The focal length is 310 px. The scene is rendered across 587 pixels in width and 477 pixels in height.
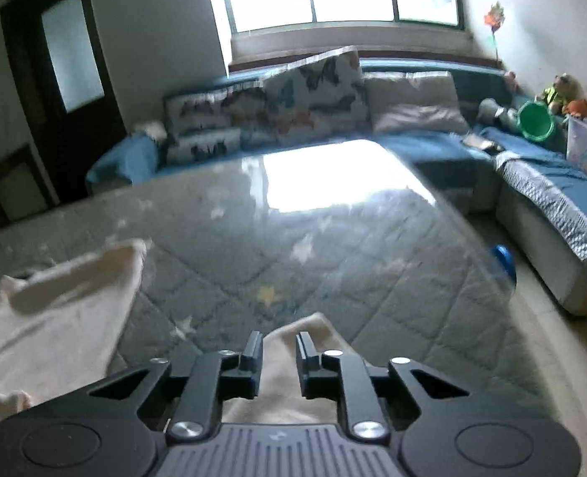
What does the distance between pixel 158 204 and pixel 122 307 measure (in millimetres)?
217

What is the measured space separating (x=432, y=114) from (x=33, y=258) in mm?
1743

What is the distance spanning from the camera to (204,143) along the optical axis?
4.931 feet

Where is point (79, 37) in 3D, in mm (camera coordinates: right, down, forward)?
(-1677, -1693, 1660)

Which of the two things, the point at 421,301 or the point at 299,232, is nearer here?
the point at 421,301

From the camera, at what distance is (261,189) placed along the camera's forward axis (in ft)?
1.34

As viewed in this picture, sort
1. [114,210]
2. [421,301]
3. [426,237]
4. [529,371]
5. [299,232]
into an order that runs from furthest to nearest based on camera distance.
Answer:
[114,210]
[299,232]
[426,237]
[421,301]
[529,371]

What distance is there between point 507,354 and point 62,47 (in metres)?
2.98

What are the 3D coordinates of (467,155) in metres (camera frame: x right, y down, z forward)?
(0.768, -0.377, 1.187)

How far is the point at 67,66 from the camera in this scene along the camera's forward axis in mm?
1744

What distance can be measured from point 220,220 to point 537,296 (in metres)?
1.23

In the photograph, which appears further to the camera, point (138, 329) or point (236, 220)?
point (236, 220)

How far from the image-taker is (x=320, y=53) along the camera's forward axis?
1.87 meters

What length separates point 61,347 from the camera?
212 mm

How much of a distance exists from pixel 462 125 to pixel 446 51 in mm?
987

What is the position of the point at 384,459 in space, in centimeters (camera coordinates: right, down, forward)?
(1.7, 3.9, 4.3)

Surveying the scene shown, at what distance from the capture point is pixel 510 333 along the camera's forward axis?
179 mm

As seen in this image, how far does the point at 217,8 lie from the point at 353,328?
7.075 feet

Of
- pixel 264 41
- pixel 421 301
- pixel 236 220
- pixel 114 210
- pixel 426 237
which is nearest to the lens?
pixel 421 301

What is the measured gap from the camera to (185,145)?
4.933 feet

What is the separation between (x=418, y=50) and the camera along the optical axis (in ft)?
6.01

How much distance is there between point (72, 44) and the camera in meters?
1.67

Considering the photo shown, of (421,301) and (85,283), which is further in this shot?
(85,283)
